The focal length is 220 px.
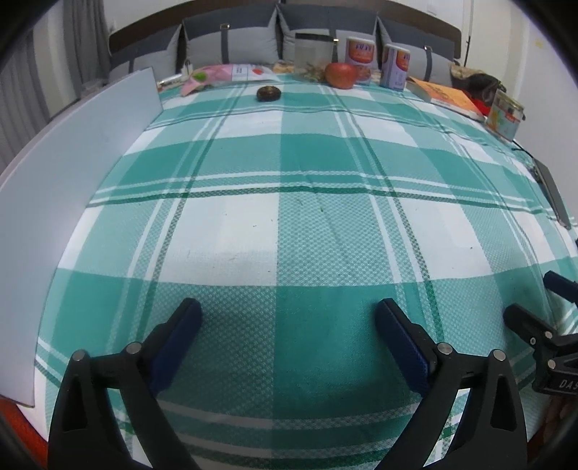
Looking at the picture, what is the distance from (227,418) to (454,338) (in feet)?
0.428

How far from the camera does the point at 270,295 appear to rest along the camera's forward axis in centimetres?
11.8

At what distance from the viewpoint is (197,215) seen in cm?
15.6

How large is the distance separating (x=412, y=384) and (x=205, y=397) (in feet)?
0.306

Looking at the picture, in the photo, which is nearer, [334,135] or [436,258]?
[436,258]

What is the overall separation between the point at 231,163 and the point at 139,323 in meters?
0.155

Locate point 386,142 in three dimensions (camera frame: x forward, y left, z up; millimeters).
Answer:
(223, -116, 112)

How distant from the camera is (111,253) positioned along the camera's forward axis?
13.5cm

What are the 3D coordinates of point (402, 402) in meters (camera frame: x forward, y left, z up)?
(0.077, -0.058, -0.082)

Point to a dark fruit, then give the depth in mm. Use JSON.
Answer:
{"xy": [268, 93], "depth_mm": 294}

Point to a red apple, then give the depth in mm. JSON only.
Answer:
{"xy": [339, 75], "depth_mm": 338}

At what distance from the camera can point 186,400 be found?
0.081m

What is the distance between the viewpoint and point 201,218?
0.507ft

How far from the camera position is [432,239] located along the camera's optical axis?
13.8 cm

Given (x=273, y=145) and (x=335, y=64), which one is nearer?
(x=273, y=145)

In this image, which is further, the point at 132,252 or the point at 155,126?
the point at 155,126

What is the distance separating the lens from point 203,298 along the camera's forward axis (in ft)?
0.385

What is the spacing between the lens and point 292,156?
0.653 feet

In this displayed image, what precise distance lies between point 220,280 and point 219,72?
1.514 ft
